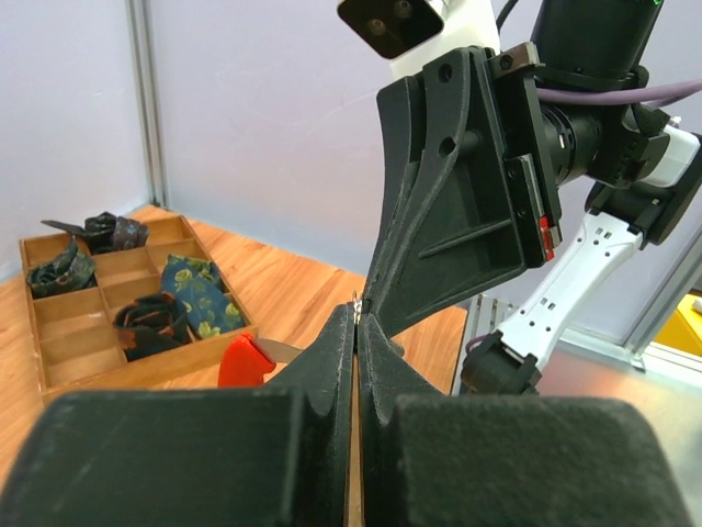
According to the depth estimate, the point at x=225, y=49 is 76.5cm from the camera.
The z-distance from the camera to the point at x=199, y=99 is 83.0cm.
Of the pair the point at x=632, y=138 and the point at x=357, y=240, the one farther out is the point at x=357, y=240.
